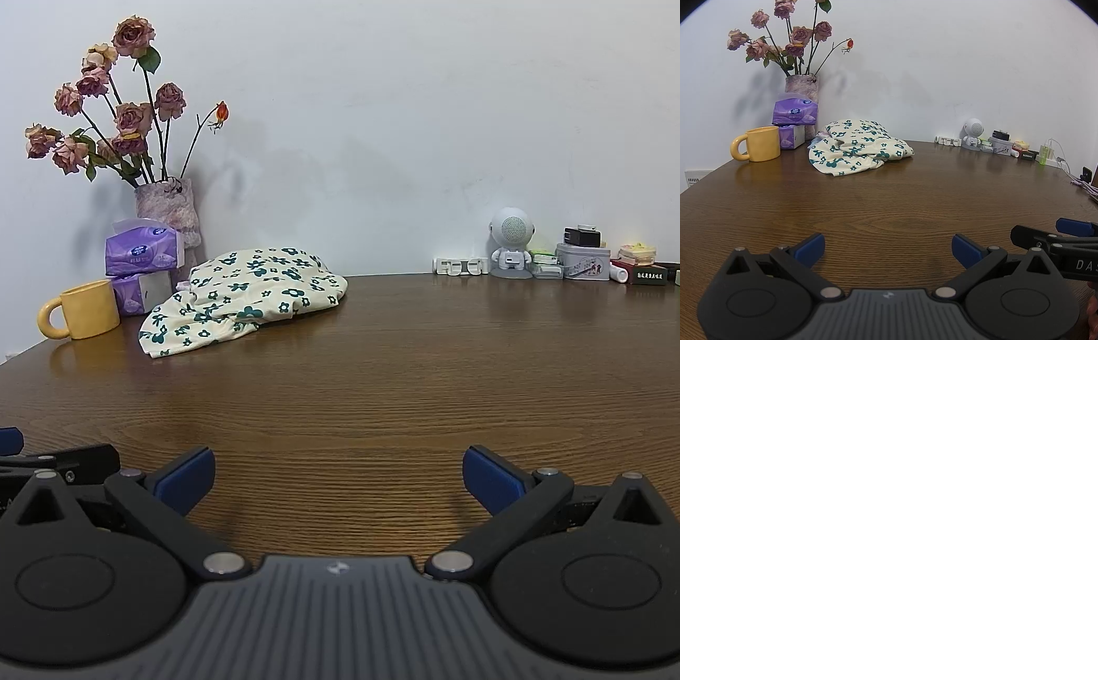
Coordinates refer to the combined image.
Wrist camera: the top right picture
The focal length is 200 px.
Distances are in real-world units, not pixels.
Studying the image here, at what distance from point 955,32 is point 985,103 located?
1.147 ft

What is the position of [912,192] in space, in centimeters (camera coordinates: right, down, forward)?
(3.9, 3.8, 31.7)

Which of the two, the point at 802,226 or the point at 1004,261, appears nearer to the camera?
the point at 1004,261

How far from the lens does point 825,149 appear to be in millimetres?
459

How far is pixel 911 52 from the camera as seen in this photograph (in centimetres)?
68.4

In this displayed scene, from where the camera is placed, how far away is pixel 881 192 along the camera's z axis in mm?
313

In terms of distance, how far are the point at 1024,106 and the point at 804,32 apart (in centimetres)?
100.3

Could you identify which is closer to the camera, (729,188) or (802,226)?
(802,226)

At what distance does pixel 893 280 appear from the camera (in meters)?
0.147

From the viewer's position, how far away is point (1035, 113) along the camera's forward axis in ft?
2.621

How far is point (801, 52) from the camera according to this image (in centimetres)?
49.2

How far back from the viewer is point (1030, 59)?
0.699 m

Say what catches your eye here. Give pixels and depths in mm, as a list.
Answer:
- brown wooden bench (889, 198): 291 mm
- cream-coloured garment (858, 148): 449 mm

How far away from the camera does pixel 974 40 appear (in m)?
0.672

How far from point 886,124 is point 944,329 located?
768 millimetres

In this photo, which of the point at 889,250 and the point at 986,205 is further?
the point at 986,205

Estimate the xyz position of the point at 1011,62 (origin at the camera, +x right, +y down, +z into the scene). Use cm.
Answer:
(59.0, -54.2, 70.9)

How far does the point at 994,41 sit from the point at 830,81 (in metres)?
0.762
